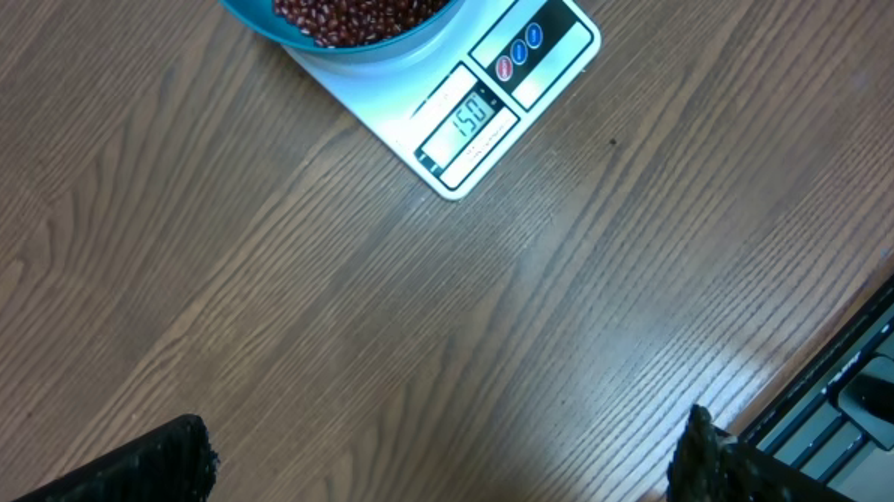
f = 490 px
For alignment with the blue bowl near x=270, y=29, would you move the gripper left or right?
left

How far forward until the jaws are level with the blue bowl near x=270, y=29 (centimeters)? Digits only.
23.0

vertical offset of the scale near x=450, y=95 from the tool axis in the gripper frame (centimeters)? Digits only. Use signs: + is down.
-3.5

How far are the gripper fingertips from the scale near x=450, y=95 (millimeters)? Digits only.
277

